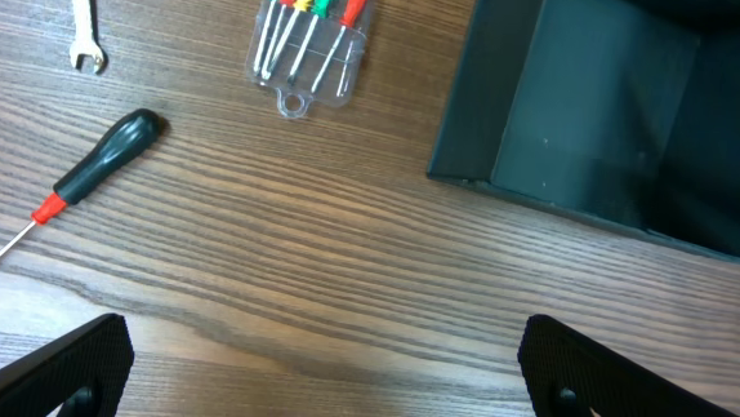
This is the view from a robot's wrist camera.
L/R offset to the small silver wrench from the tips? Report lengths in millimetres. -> left 153 millimetres
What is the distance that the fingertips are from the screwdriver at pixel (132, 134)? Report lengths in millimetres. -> 210 millimetres
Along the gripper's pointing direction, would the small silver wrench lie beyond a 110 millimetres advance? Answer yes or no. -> yes
